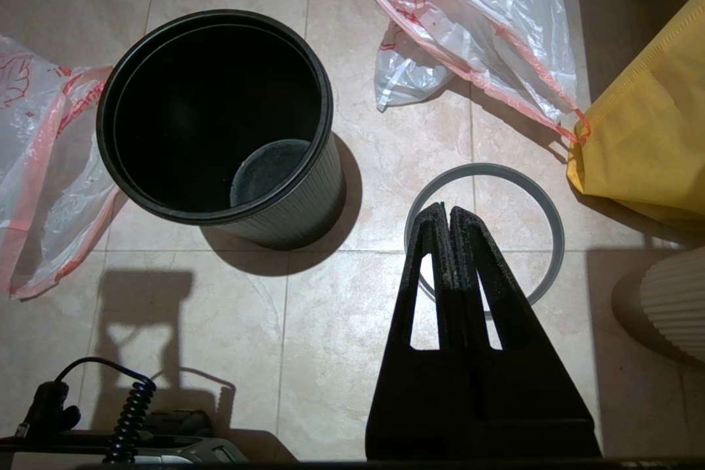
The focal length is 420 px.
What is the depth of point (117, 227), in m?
0.69
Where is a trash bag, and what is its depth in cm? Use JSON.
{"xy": [495, 41], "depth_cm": 60.3}
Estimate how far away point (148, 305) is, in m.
0.66
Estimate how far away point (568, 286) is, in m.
0.65
